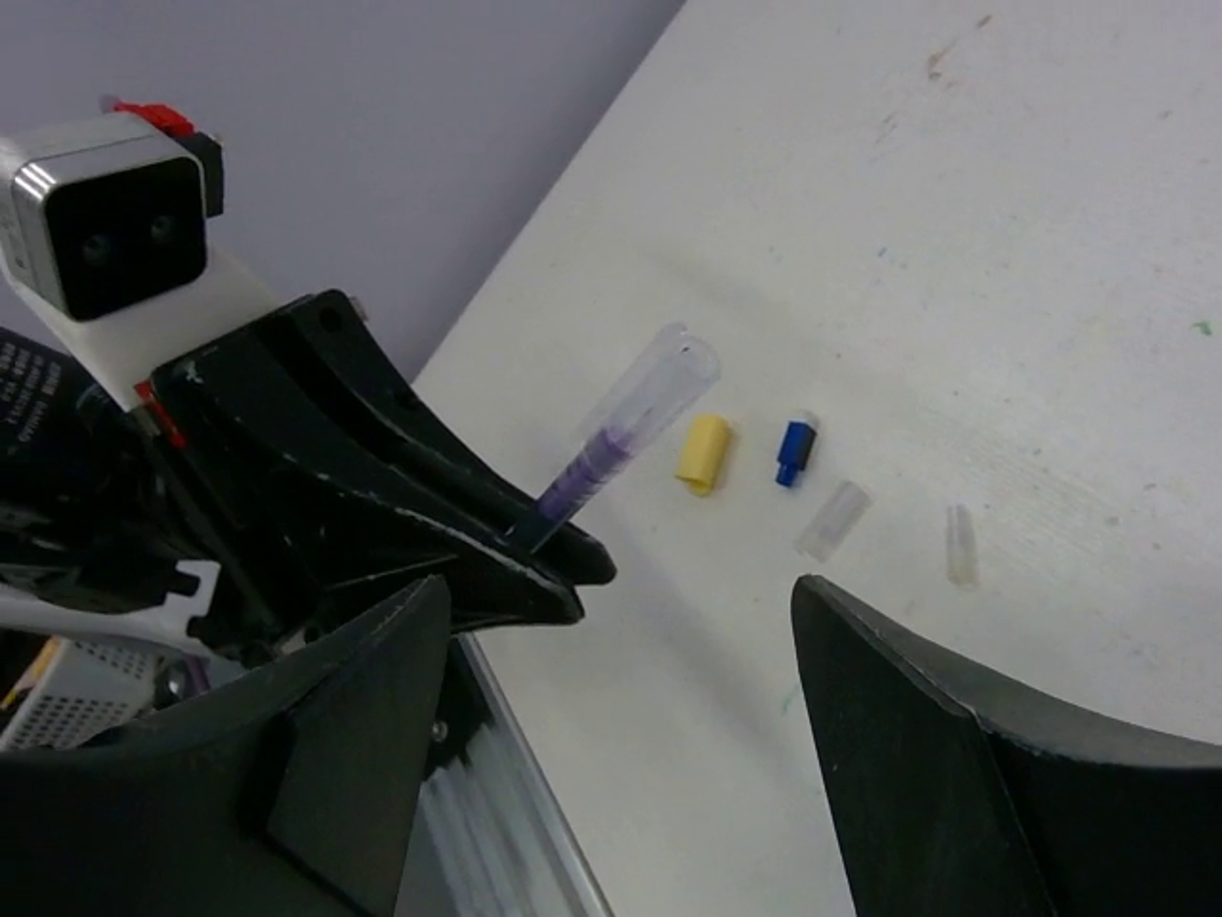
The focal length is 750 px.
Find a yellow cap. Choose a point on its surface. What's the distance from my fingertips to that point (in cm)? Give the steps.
Where the fingertips would meet: pixel (619, 560), depth ~ 14.9 cm
Yellow cap: pixel (711, 434), depth ~ 42.4 cm
Forward = object depth - fingertip depth = 42.4 - 14.9 = 27.5 cm
Right of the fingertips ~ 4.9 cm
Down from the fingertips ~ -3.8 cm
Distance = sqrt(forward**2 + right**2 + down**2) = sqrt(27.5**2 + 4.9**2 + (-3.8)**2) = 28.2 cm
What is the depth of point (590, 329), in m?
0.56
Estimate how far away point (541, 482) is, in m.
0.53
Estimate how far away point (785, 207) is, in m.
0.47
